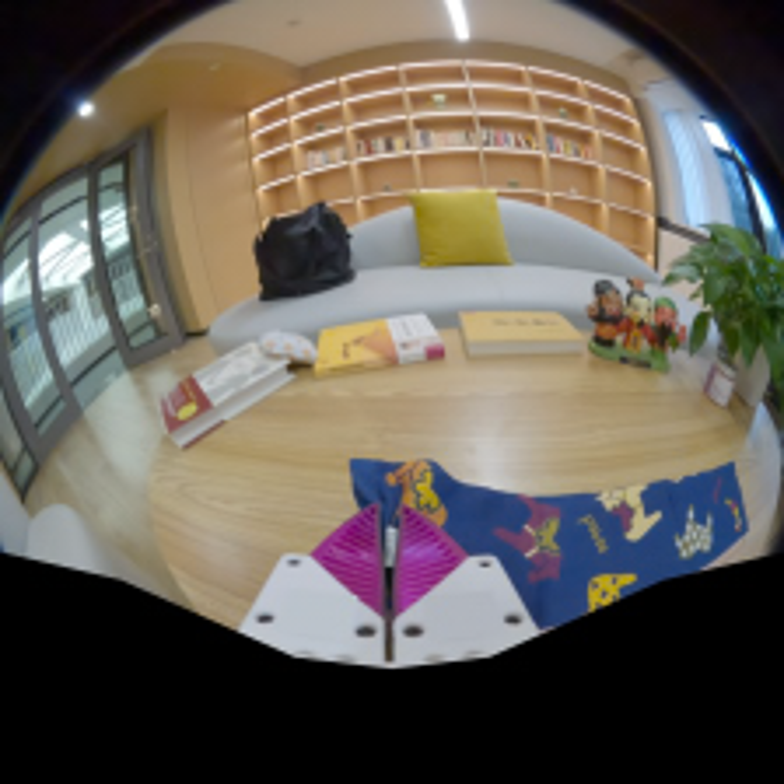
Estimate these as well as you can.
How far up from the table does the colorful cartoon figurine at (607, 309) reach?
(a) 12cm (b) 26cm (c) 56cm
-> (a) 12cm
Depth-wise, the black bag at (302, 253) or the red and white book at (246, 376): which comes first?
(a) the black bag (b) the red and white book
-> (b) the red and white book
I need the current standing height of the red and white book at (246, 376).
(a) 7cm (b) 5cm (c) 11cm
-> (b) 5cm
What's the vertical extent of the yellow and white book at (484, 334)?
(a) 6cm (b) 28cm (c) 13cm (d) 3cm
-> (d) 3cm
